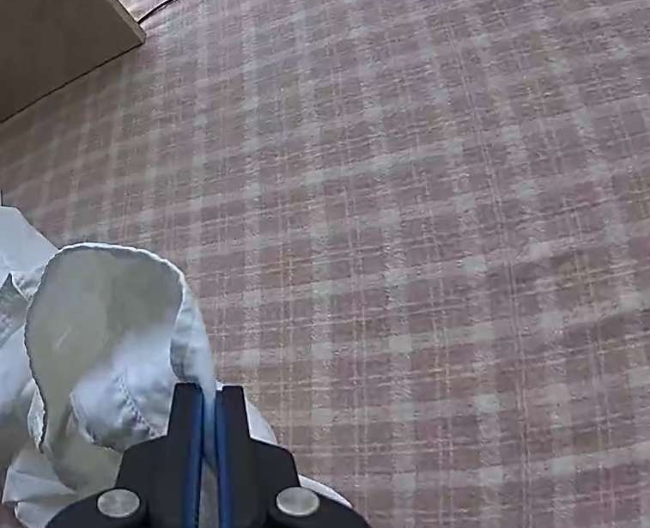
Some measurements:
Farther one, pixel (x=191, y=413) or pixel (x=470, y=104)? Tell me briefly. Pixel (x=470, y=104) is deeper.
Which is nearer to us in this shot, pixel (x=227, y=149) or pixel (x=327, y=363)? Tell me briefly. Closer: pixel (x=327, y=363)
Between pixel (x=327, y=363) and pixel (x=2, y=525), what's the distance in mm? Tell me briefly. 327 mm or so.
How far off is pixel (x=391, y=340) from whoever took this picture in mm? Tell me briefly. That's 299 mm.
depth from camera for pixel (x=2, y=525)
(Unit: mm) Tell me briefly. The camera is 358 mm from pixel (x=2, y=525).
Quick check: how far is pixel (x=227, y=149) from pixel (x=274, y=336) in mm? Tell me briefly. 153 mm
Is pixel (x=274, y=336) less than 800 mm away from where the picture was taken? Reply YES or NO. YES
